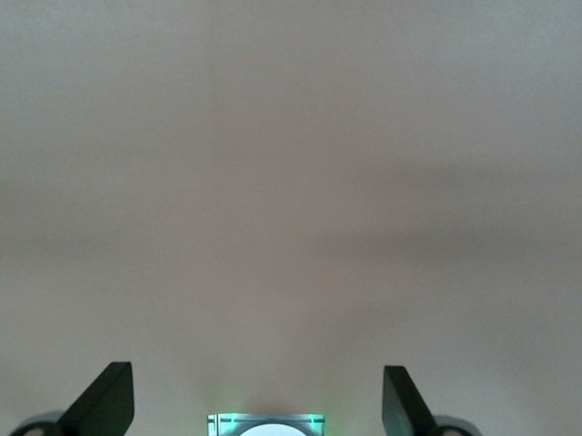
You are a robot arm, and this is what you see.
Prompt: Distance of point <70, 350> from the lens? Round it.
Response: approx. 65 cm

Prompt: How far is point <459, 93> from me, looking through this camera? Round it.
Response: approx. 54 cm

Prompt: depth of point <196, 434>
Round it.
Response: approx. 72 cm

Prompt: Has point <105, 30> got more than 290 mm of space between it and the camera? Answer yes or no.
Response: yes

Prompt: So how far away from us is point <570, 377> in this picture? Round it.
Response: approx. 71 cm

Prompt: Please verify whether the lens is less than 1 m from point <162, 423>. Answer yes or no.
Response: yes

